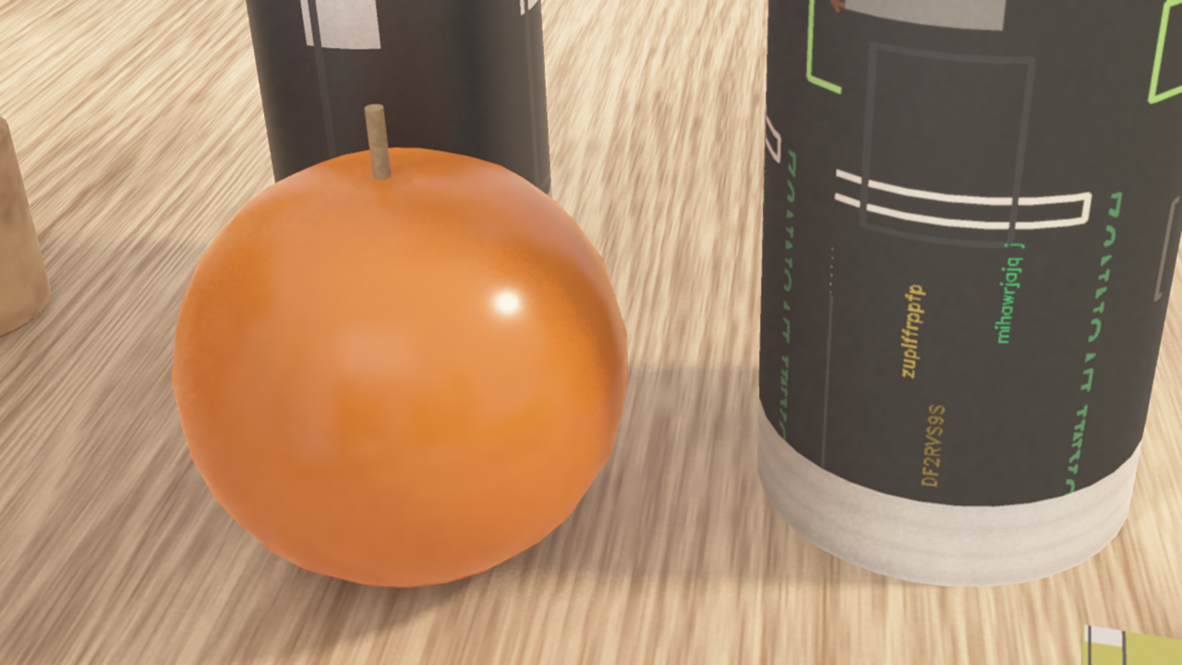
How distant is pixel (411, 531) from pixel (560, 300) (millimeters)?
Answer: 36 millimeters
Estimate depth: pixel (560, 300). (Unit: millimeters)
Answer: 199 millimeters
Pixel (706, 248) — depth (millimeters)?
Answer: 314 millimeters
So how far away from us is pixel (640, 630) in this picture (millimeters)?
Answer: 214 millimeters
